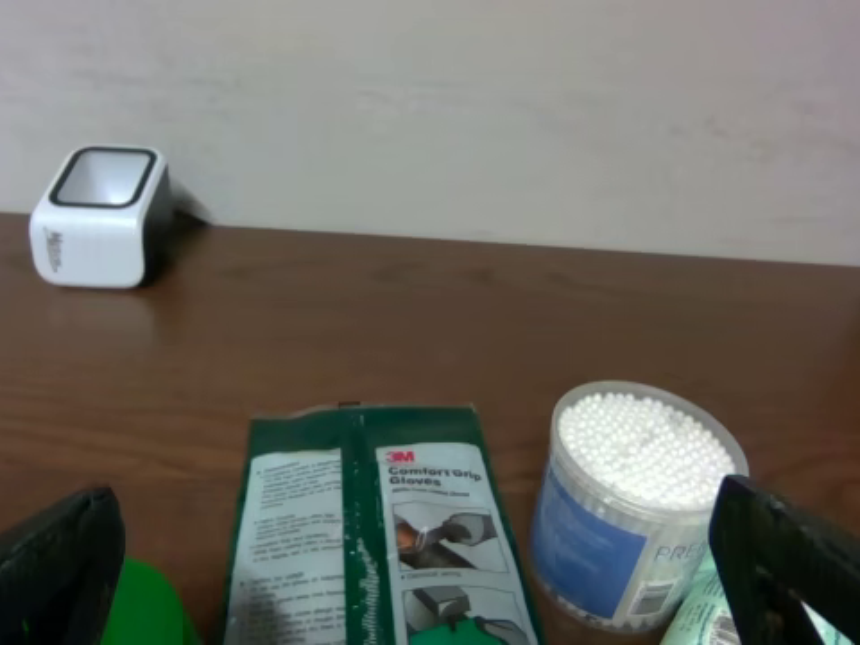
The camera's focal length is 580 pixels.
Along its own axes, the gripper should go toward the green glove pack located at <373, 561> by 16 millimeters left and 135 millimeters down.
